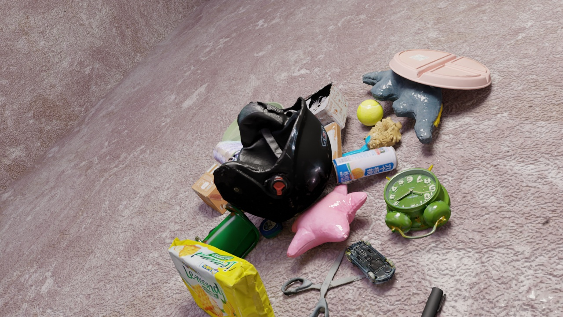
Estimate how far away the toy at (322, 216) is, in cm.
79.7
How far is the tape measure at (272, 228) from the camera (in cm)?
91.0
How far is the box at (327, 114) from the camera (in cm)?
101.4
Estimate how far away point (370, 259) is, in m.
0.694
